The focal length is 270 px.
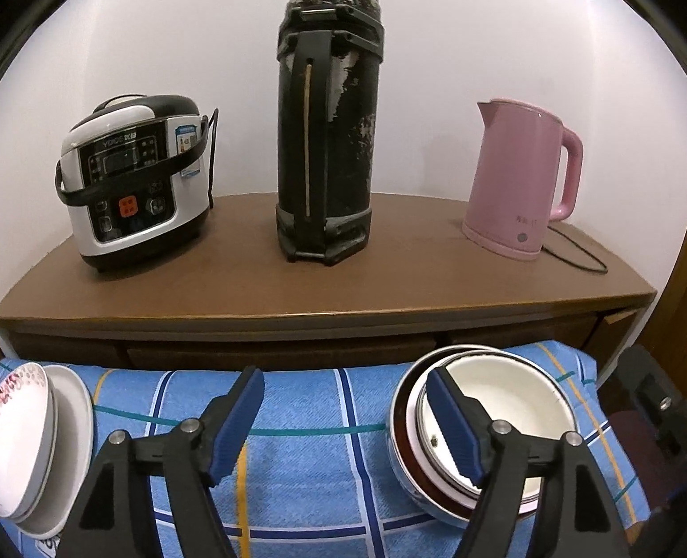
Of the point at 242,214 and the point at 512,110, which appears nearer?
the point at 512,110

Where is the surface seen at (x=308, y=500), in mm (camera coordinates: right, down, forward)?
(-23, 139, 129)

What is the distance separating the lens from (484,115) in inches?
12.15

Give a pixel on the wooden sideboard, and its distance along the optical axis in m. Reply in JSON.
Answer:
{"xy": [297, 294], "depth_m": 0.243}

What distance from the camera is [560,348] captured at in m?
0.253

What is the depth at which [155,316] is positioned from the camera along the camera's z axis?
20.1cm

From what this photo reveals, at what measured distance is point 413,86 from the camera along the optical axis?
0.460 meters

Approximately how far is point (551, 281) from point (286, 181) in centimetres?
36.2

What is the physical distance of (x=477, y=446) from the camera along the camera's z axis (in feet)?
0.202

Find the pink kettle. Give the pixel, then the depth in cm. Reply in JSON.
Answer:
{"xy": [523, 178], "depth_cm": 30.3}

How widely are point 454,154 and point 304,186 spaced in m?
0.467

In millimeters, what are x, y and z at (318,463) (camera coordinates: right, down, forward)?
(-17, 124, 153)

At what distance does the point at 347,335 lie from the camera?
0.235 m

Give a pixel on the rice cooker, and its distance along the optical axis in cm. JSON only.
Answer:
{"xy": [131, 178], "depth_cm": 20.7}

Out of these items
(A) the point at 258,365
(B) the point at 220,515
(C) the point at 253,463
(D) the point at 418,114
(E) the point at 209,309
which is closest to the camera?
(B) the point at 220,515

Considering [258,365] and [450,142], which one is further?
[450,142]

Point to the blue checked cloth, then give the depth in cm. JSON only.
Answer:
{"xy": [305, 481], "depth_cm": 14.1}

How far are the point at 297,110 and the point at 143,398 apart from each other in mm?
282

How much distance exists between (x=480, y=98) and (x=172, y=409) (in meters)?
0.760

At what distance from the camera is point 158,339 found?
210 millimetres

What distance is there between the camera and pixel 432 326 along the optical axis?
24.5 cm
